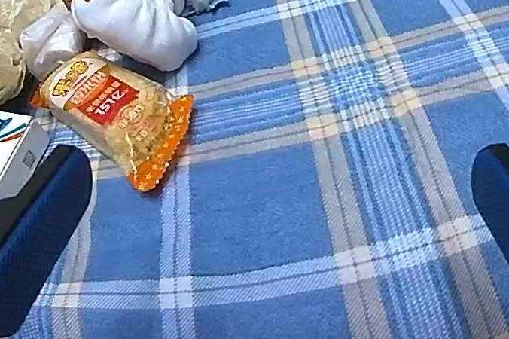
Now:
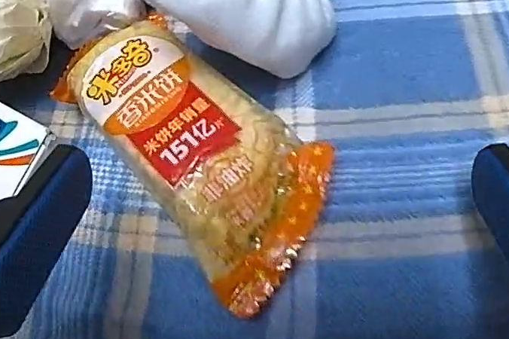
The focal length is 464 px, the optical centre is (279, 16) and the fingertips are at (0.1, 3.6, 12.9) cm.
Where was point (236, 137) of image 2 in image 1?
[136, 95]
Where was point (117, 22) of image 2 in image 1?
[66, 58]
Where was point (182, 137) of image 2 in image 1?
[106, 101]
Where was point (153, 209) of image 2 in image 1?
[98, 154]
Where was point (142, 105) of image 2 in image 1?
[84, 91]
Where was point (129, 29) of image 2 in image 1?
[74, 58]
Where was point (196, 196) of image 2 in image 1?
[114, 128]
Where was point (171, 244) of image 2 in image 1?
[106, 172]
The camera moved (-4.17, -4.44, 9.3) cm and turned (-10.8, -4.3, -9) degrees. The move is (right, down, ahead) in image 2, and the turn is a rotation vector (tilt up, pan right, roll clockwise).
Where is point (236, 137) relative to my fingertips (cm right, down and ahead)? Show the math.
Same point in image 1: (136, 95)
Lens distortion: small
Without the rotation = (136, 95) rotated by (10.8, 4.3, 9) degrees = (171, -13)
Parallax in y = -13 − 137 = -150 px
Pixels from centre = -13 − 16 = -29 px
Depth = (focal length × move down − pixels from centre × move ahead) / parallax = (464 × (-4.44) − (-29) × 9.3) / (-150) = (-2060.16 − (-269.7)) / (-150) = -1790.46 / (-150) = 11.9 cm
Right of the camera = (x − centre x) × depth / focal length = (236 − 279) × 11.9 / 464 = -1.1 cm
Down from the camera = (y − centre y) × depth / focal length = (137 − 16) × 11.9 / 464 = 3.1 cm
From the fingertips = (right, down, depth) − fingertips = (-1.1, 3.1, 11.9) − (0.1, 3.6, 12.9) = (-1.2, -0.5, -1.0) cm
Would closing now pinch that exact spot? yes
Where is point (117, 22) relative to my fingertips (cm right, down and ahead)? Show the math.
Same point in image 1: (66, 58)
Lens distortion: noticeable, but triangulation still works here
Without the rotation = (66, 58) rotated by (10.8, 4.3, 9) degrees = (108, -60)
Parallax in y = -60 − 22 = -82 px
Pixels from centre = -60 − 16 = -76 px
Depth = (focal length × move down − pixels from centre × move ahead) / parallax = (464 × (-4.44) − (-76) × 9.3) / (-82) = (-2060.16 − (-706.8)) / (-82) = -1353.36 / (-82) = 16.5 cm
Right of the camera ≈ -6.0 cm
Down from the camera ≈ 0.2 cm
From the fingertips = (right, down, depth) − fingertips = (-6.0, 0.2, 16.5) − (0.1, 3.6, 12.9) = (-6.1, -3.4, 3.6) cm
Would closing now pinch that exact spot? no
